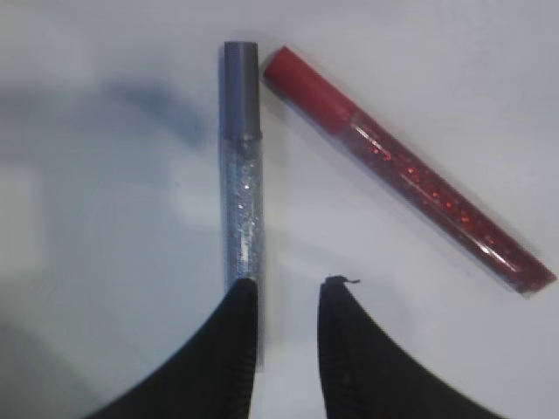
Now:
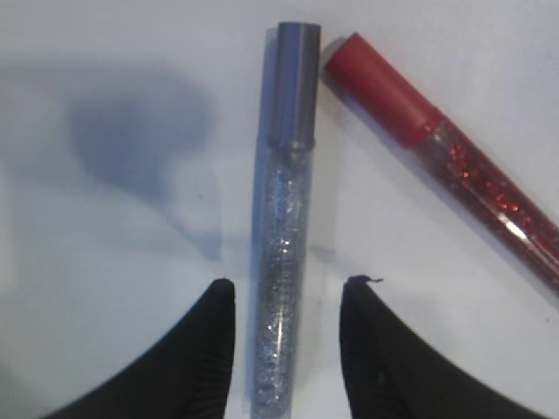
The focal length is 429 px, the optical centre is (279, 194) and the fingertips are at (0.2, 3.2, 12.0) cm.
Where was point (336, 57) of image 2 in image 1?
[272, 66]
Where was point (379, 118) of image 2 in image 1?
[309, 111]
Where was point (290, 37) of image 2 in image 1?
[233, 55]
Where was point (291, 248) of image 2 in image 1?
[249, 220]
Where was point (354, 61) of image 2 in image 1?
[285, 69]
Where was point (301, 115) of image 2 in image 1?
[248, 114]
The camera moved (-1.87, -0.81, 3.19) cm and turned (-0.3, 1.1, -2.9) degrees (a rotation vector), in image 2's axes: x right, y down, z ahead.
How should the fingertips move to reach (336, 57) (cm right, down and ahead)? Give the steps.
Same point in image 1: (272, 66)
Lens distortion: small
With the camera's turn undone = (272, 66) rotated by (0.3, -1.1, 2.9) degrees = (270, 63)
Parallax in x = 270 - 336 = -66 px
Pixels from centre = 270 - 279 = -9 px
Depth = (focal length * move right - pixels from centre * move ahead) / parallax = (429 * (-1.87) - (-9) * 3.19) / (-66) = (-802.23 - (-28.71)) / (-66) = -773.52 / (-66) = 11.7 cm
Right of the camera = (x - centre x) * depth / focal length = (336 - 279) * 11.7 / 429 = 1.6 cm
Down from the camera = (y - centre y) * depth / focal length = (57 - 194) * 11.7 / 429 = -3.7 cm
From the fingertips = (right, down, depth) - fingertips = (1.6, -3.7, 11.7) - (0.2, 3.2, 12.0) = (1.4, -6.9, -0.3) cm
Between the fingers? no
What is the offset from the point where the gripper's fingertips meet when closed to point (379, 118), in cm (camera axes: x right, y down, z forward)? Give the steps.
Same point in image 1: (309, 111)
Lens distortion: small
With the camera's turn undone = (309, 111) rotated by (0.3, -1.1, 2.9) degrees = (305, 110)
Parallax in x = 305 - 379 = -74 px
Pixels from centre = 305 - 279 = 26 px
Depth = (focal length * move right - pixels from centre * move ahead) / parallax = (429 * (-1.87) - 26 * 3.19) / (-74) = (-802.23 - 82.94) / (-74) = -885.17 / (-74) = 12.0 cm
Right of the camera = (x - centre x) * depth / focal length = (379 - 279) * 12.0 / 429 = 2.8 cm
Down from the camera = (y - centre y) * depth / focal length = (118 - 194) * 12.0 / 429 = -2.1 cm
From the fingertips = (right, down, depth) - fingertips = (2.8, -2.1, 12.0) - (0.2, 3.2, 12.0) = (2.6, -5.3, 0.0) cm
Between the fingers? no
